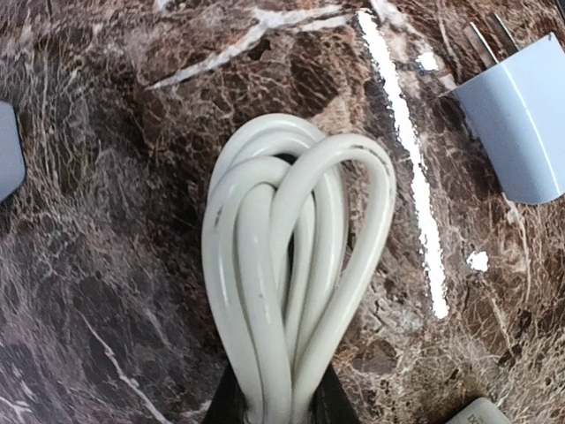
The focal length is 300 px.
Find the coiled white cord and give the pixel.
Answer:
(282,265)

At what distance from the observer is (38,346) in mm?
114

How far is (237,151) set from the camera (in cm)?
7.8

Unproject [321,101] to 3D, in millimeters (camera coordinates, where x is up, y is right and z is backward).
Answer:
(35, 14, -89)

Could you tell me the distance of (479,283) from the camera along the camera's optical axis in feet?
0.299

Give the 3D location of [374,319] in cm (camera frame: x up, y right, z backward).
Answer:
(-3.7, 3.4, -9.6)

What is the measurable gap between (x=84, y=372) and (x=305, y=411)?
0.361ft

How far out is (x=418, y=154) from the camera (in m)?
0.088

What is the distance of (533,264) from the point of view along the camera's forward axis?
0.088 m

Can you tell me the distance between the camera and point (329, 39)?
3.40 inches

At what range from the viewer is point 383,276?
94 mm

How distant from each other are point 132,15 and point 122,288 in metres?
0.105

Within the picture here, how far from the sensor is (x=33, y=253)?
106 mm

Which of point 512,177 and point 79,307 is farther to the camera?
point 79,307

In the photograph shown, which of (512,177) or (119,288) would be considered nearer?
(512,177)

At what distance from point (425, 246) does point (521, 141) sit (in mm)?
46

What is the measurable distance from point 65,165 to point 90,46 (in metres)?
0.049
